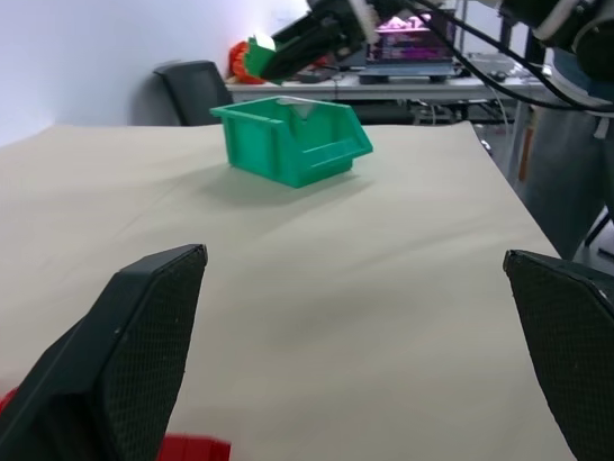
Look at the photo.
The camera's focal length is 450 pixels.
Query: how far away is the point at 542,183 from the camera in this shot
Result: Roughly 0.880 m from the viewpoint.
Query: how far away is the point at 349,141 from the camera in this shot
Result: Roughly 0.549 m from the viewpoint.
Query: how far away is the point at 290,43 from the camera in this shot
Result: Roughly 0.385 m from the viewpoint.
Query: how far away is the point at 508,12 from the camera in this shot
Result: Roughly 0.349 m from the viewpoint.
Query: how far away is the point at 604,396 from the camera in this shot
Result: Roughly 0.066 m from the viewpoint.
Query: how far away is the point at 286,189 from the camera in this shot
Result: Roughly 0.543 m from the viewpoint.
